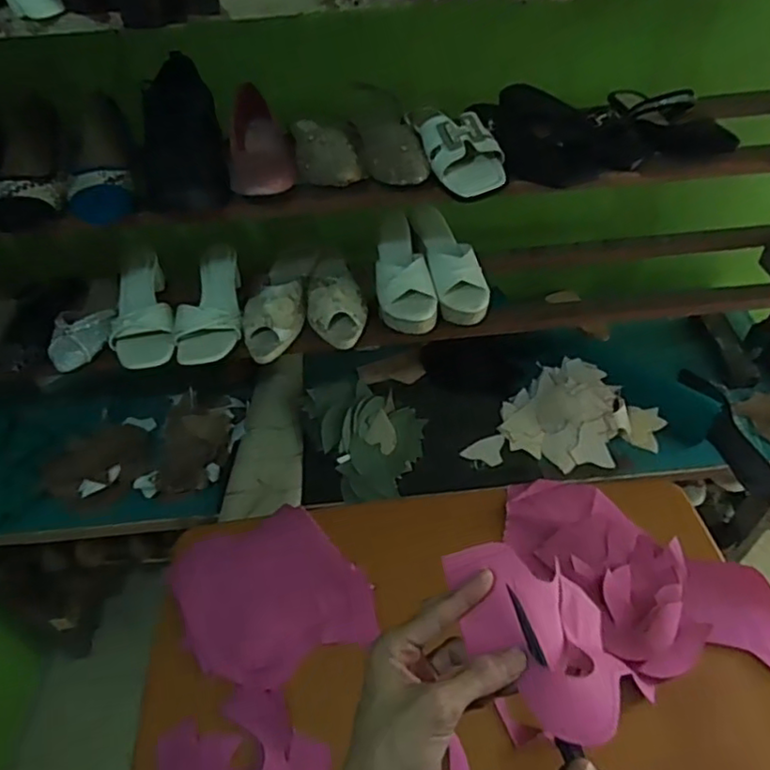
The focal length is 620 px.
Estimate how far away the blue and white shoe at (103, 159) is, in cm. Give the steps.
Edge pixels: (100, 93), (99, 225)
Real size across the view ≈ 16.6 cm
Apparent size = sqrt((100 - 99)^2 + (225 - 93)^2) = 132 px
Depth = focal length * real size / apparent size = 620 * 16.6 / 132 = 78.0 cm
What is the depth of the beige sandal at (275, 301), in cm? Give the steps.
Edge pixels: (286, 256), (264, 365)
Real size across the view ≈ 17.3 cm
Apparent size = sqrt((286 - 264)^2 + (365 - 256)^2) = 111 px
Depth = focal length * real size / apparent size = 620 * 17.3 / 111 = 96.6 cm
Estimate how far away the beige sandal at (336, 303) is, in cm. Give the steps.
Edge pixels: (338, 256), (338, 350)
Real size across the view ≈ 14.7 cm
Apparent size = 350 - 256 = 94 px
Depth = focal length * real size / apparent size = 620 * 14.7 / 94 = 97.0 cm
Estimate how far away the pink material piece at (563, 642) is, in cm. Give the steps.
Edge pixels: (443, 556), (612, 738)
Real size across the view ≈ 17.1 cm
Apparent size = sqrt((612 - 443)^2 + (738 - 556)^2) = 248 px
Depth = focal length * real size / apparent size = 620 * 17.1 / 248 = 42.8 cm
